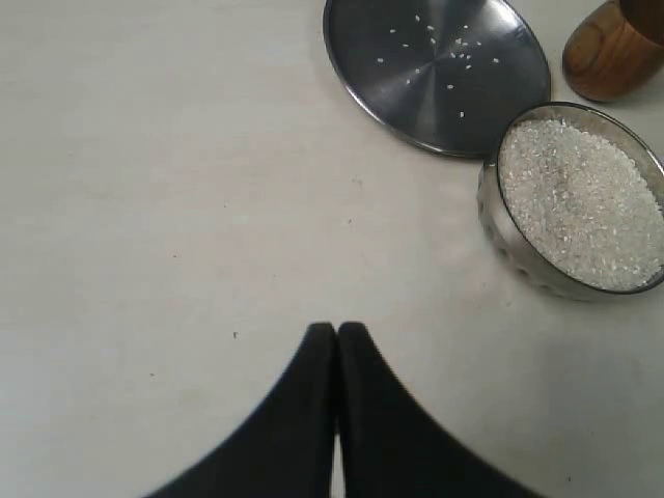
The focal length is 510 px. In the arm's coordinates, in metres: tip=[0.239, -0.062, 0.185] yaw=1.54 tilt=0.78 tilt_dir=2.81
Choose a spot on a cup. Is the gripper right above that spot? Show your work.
Cup: at (614, 52)
Where the gripper would land: (236, 400)
Gap right in the image: about 0.273 m
Gap up in the image: about 0.265 m
Image right, in the arm's axes = (cos(yaw), sin(yaw)) = (cos(1.54), sin(1.54)) = (0.031, 1.000)
Image up, in the arm's axes = (-sin(yaw), cos(yaw)) = (-1.000, 0.031)
Move = gap right * image right + gap up * image up = 0.273 * (0.031, 1.000) + 0.265 * (-1.000, 0.031) = (-0.257, 0.281) m
New position = tip + move = (0.239, -0.062) + (-0.257, 0.281) = (-0.018, 0.219) m
Distance to move = sqrt((-0.257)^2 + 0.281^2) = 0.381 m
Lined up (within 0.02 m)? 0.381 >= 0.02, so no
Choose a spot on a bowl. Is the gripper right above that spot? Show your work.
Bowl: at (535, 269)
Where the gripper would land: (236, 400)
Gap right in the image: about 0.173 m
Gap up in the image: about 0.078 m
Image right, in the arm's axes = (cos(yaw), sin(yaw)) = (cos(1.54), sin(1.54)) = (0.031, 1.000)
Image up, in the arm's axes = (-sin(yaw), cos(yaw)) = (-1.000, 0.031)
Move = gap right * image right + gap up * image up = 0.173 * (0.031, 1.000) + 0.078 * (-1.000, 0.031) = (-0.073, 0.175) m
New position = tip + move = (0.239, -0.062) + (-0.073, 0.175) = (0.166, 0.113) m
Distance to move = sqrt((-0.073)^2 + 0.175^2) = 0.190 m
Lined up (within 0.02 m)? 0.190 >= 0.02, so no
